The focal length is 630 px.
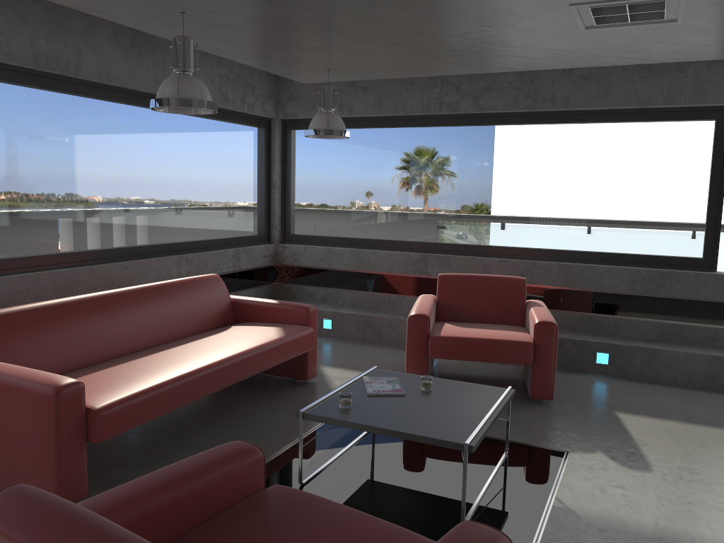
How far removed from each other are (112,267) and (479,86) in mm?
3936

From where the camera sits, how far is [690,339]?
5808 mm

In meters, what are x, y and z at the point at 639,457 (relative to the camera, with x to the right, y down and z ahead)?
(1.76, 1.18, 3.97)

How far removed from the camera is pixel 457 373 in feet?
18.7

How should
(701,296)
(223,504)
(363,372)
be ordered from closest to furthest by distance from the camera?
1. (223,504)
2. (363,372)
3. (701,296)

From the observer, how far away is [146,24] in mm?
3953

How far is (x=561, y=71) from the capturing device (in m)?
6.03

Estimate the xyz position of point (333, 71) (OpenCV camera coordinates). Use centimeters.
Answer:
(-25, -172, 538)

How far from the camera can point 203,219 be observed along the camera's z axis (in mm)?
6590

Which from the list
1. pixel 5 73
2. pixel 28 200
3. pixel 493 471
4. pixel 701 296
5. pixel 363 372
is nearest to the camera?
pixel 493 471

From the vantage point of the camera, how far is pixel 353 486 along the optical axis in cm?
349

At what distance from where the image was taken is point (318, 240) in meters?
7.52

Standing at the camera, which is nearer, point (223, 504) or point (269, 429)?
point (223, 504)

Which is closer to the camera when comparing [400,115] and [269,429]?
[269,429]

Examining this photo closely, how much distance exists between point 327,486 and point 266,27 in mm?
2803

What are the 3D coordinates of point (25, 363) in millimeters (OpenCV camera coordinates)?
(-1966, 535, 3667)

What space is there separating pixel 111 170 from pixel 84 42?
3.45 ft

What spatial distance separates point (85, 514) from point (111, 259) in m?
4.33

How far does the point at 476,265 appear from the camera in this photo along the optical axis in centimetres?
659

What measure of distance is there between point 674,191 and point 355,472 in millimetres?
4193

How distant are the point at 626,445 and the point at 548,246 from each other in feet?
8.86

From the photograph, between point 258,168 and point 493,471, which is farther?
point 258,168

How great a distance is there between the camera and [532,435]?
429 cm
